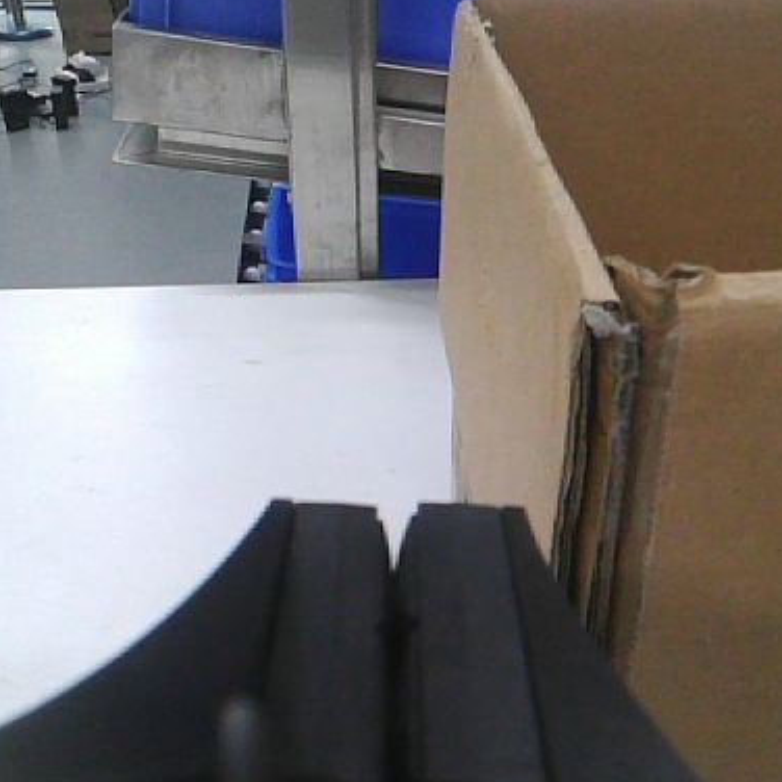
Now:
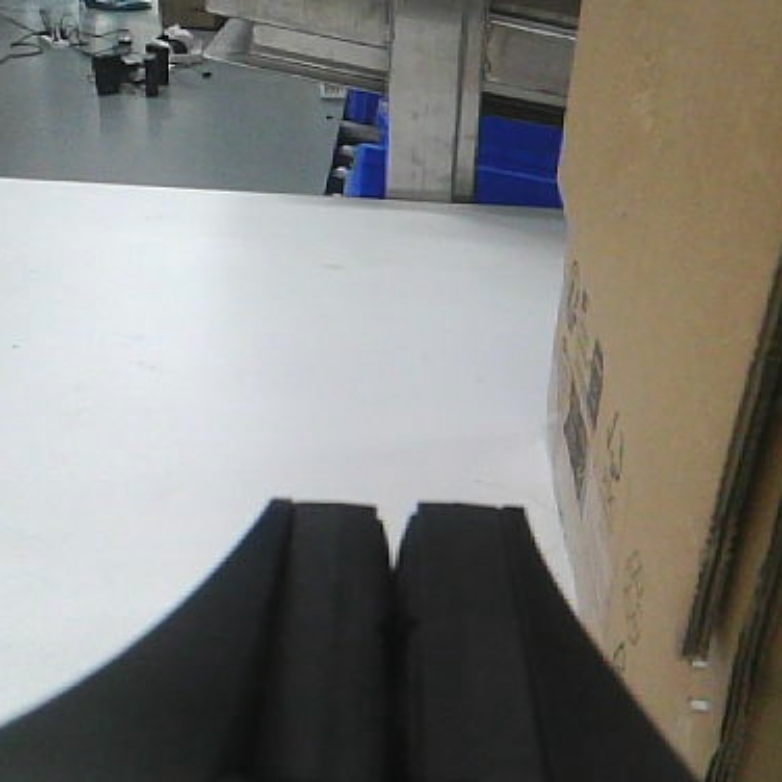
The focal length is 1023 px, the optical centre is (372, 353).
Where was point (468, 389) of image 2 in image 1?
[384, 482]
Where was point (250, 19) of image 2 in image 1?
[154, 124]
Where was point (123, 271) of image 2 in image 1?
[56, 386]
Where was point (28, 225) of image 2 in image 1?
out of view
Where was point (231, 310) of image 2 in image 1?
[161, 419]
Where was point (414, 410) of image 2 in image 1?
hidden
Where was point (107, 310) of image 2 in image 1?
[44, 431]
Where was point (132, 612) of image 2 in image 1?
hidden
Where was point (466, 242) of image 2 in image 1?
[375, 323]
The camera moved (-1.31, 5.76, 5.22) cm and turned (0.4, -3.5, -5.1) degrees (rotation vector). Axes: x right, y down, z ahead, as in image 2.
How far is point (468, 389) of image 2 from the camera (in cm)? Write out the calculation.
Match in image 1: (384, 482)
Lens distortion: small
With the camera's turn undone = (384, 482) rotated by (-0.4, 3.5, 5.1) degrees = (435, 493)
Disparity in y = 493 - 389 = 104 px
Pixels from centre = 493 - 353 = 140 px
Depth = (focal length * move down - pixels from centre * move ahead) / disparity = (1023 * 5.76 - 140 * 5.22) / 104 = (5892.48 - 730.8) / 104 = 5161.68 / 104 = 49.6 cm
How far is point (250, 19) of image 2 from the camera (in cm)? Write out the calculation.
Match in image 1: (154, 124)
Lens distortion: small
With the camera's turn undone = (154, 124) rotated by (-0.4, 3.5, 5.1) degrees = (239, 118)
Disparity in y = 118 - 19 = 99 px
Pixels from centre = 118 - 353 = -235 px
Depth = (focal length * move down - pixels from centre * move ahead) / disparity = (1023 * 5.76 - (-235) * 5.22) / 99 = (5892.48 - (-1226.7)) / 99 = 7119.18 / 99 = 71.9 cm
